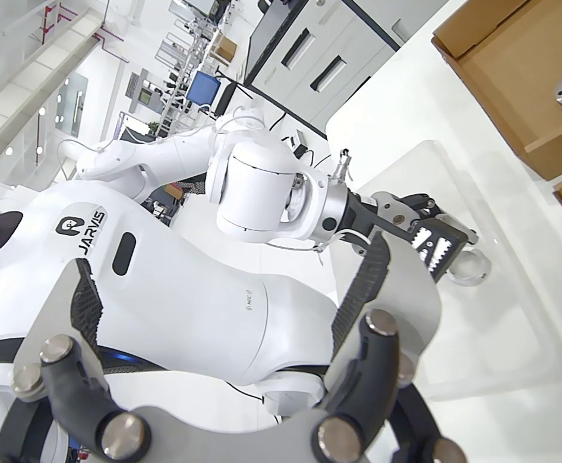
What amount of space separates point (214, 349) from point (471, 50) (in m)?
0.673

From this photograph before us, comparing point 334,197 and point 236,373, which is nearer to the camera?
point 334,197

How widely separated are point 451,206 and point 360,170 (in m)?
0.231

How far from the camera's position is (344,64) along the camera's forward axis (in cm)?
92.4

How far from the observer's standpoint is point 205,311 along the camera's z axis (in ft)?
1.416

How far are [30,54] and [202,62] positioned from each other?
358.6 cm

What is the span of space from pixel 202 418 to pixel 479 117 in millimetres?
2254

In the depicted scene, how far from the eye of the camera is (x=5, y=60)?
3.978m

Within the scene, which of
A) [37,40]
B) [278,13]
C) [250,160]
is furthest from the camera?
[37,40]

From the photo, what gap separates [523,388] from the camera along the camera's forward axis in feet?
1.002

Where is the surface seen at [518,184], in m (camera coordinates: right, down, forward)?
(0.299, -0.059, 0.395)

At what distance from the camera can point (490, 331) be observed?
0.352 meters

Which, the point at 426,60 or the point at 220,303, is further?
the point at 426,60

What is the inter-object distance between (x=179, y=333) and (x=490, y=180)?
49.2 cm

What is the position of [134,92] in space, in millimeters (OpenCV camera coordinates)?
(-2730, -2564, 4957)

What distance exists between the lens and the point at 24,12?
13.274 ft

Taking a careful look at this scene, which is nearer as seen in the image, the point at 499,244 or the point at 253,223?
the point at 253,223

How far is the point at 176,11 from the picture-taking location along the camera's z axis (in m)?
4.384

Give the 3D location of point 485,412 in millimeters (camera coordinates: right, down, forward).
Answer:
(223, 198, 320)

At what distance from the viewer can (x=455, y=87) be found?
53.2 centimetres

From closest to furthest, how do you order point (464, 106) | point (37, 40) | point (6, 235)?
point (6, 235) < point (464, 106) < point (37, 40)

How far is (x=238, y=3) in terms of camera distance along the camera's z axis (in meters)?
3.872

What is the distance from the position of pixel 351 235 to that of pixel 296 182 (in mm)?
83
